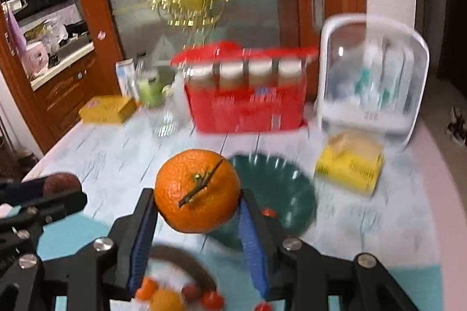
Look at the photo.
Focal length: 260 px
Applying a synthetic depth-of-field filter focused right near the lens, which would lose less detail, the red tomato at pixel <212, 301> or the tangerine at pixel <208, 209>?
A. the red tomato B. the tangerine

B

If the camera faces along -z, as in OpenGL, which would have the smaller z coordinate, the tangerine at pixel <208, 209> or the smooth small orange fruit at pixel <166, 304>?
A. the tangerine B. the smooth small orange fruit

B

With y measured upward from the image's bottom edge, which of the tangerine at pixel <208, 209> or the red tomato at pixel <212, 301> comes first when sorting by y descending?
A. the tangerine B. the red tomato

A

